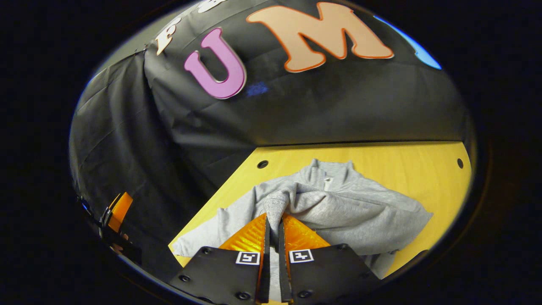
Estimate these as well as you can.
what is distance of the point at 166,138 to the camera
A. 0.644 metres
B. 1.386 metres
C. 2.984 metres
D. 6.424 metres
A
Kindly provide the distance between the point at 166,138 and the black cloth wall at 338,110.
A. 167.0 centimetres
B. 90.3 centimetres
B
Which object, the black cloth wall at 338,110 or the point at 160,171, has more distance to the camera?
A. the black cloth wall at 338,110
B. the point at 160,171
B
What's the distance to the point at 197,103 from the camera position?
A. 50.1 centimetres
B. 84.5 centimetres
A
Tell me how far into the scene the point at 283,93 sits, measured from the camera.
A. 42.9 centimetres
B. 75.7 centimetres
A
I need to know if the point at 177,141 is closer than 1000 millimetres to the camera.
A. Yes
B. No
A
